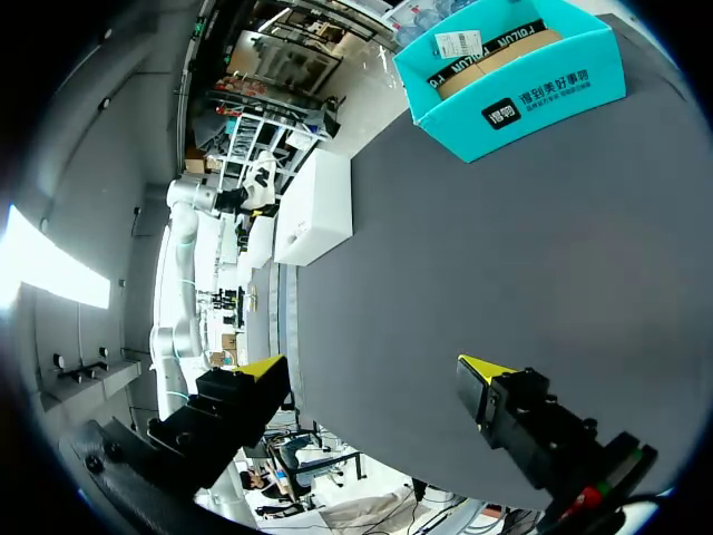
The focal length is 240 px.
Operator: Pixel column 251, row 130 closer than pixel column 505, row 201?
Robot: nope
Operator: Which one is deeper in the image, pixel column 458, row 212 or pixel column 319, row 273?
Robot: pixel column 319, row 273
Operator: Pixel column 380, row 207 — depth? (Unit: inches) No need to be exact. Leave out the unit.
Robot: 24
